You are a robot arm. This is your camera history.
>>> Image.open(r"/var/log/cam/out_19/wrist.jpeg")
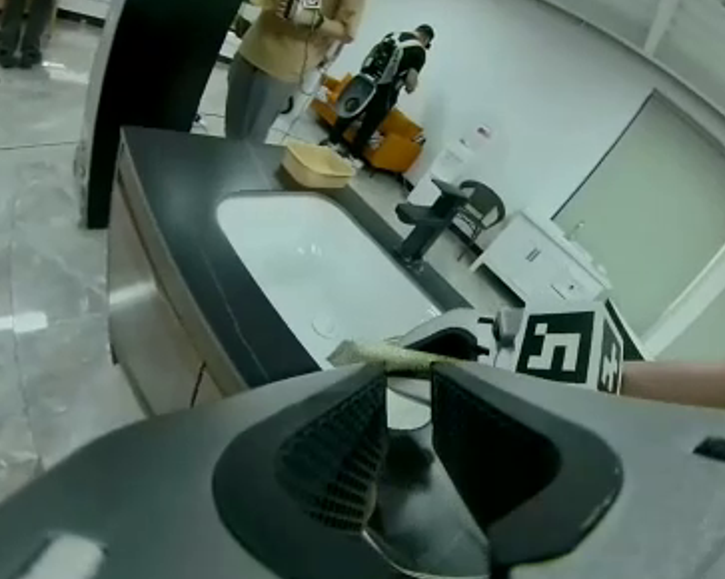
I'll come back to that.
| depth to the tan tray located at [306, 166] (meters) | 0.59 |
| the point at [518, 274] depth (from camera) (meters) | 2.55 |
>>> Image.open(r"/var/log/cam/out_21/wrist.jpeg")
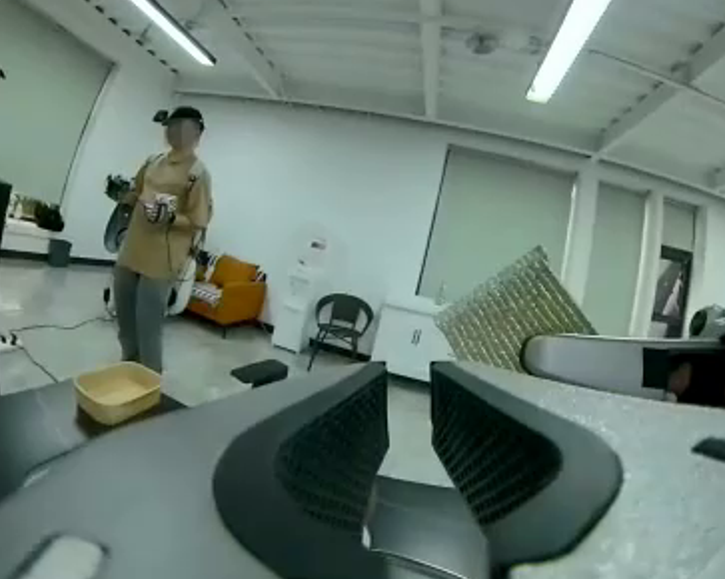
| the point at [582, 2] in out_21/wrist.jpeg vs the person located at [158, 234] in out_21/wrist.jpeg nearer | point at [582, 2] in out_21/wrist.jpeg |
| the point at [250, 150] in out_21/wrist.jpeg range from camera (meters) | 3.54 |
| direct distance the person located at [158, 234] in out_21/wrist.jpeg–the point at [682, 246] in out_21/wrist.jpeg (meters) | 5.34 |
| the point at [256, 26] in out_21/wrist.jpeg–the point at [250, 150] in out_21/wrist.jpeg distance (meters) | 1.58 |
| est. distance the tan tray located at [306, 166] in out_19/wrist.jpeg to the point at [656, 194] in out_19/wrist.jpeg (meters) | 3.35 |
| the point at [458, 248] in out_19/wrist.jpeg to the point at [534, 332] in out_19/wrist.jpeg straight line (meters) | 2.97 |
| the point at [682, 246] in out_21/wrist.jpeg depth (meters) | 2.61 |
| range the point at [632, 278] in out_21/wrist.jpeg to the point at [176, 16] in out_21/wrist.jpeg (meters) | 5.94 |
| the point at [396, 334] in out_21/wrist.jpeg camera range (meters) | 2.76 |
